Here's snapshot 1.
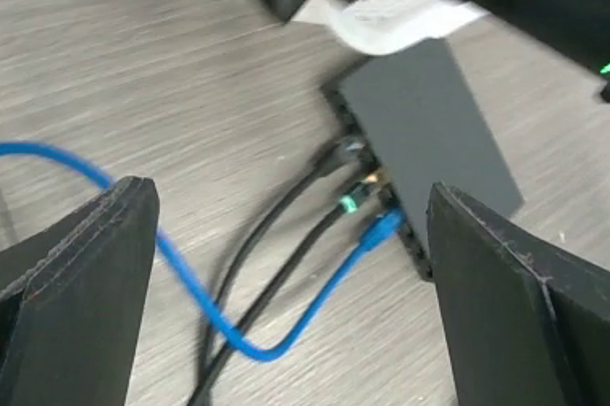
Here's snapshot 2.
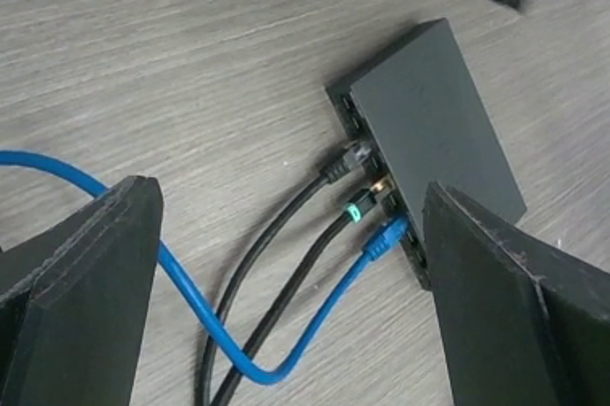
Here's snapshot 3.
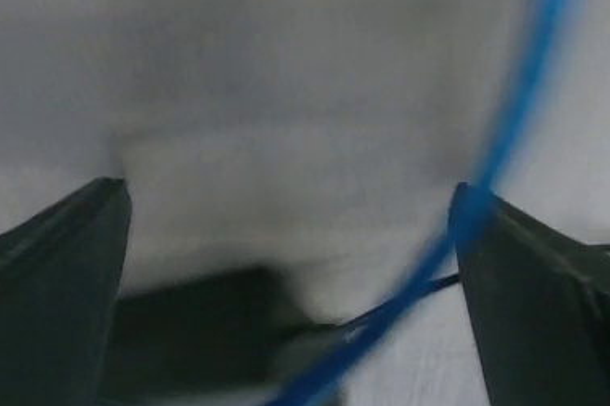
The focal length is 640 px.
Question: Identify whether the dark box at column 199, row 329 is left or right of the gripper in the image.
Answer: Left!

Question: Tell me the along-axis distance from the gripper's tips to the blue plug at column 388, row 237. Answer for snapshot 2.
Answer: 0.113 metres or so.

